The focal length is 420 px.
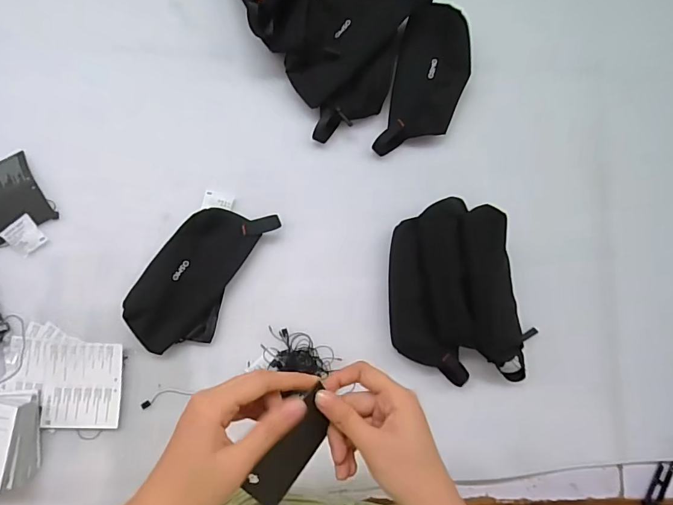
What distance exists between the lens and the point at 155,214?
1.782ft

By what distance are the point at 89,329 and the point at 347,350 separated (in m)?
0.321

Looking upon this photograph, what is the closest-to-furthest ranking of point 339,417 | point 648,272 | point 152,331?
1. point 339,417
2. point 152,331
3. point 648,272

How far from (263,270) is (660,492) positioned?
0.595m

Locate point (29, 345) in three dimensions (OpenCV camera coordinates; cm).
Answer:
(-37.1, 11.2, 50.4)

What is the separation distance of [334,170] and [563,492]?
51.3cm

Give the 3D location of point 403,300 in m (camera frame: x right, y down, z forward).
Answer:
(0.084, 0.060, 0.529)

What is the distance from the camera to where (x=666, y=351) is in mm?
785

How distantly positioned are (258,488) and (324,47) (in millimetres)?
495

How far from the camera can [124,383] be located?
1.670 ft

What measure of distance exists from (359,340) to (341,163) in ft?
0.772

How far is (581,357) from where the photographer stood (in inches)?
22.57

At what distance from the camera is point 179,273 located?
1.620 feet

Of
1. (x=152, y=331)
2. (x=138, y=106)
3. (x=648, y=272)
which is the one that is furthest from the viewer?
(x=648, y=272)

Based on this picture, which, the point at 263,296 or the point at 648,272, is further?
the point at 648,272

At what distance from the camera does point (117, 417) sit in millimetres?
504

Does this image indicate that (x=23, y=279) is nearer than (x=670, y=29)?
Yes

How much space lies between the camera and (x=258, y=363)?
20.67 inches

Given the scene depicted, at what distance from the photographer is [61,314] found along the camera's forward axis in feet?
1.688

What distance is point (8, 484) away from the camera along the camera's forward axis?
45.4 cm

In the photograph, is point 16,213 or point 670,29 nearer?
point 16,213

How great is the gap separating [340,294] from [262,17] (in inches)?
14.25

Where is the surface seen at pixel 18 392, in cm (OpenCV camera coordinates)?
(-37.8, 16.7, 49.7)
